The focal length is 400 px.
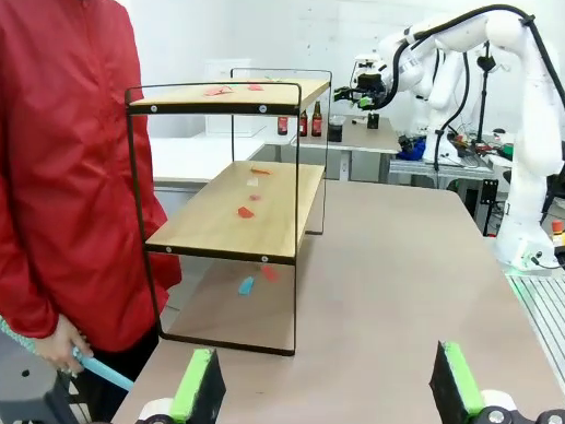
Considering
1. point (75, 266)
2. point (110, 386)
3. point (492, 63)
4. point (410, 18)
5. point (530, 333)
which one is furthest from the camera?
point (410, 18)

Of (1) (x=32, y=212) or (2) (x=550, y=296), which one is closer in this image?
(1) (x=32, y=212)

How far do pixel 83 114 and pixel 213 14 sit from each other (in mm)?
2831

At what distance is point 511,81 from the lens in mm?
2957

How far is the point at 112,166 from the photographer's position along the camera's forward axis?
67.5 cm

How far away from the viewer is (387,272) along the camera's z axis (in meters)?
0.738

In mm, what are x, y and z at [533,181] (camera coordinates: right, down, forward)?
(673, -91, 920)

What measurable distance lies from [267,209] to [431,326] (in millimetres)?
320

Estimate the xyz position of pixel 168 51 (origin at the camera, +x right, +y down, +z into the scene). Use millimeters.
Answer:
(-751, -1046, 2387)

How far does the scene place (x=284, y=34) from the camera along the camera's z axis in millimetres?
3410

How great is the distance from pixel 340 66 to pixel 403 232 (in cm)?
294.5

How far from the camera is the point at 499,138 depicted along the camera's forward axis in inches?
96.39

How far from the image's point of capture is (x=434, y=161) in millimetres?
2034

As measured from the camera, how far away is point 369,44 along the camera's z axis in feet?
11.042

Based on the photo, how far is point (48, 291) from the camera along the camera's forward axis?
0.620m

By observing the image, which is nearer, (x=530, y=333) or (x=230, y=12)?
(x=530, y=333)

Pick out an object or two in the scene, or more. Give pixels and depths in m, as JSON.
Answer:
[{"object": "fuzzy teal duster", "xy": [104, 374], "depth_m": 0.676}]

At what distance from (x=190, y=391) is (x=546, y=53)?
1.032m
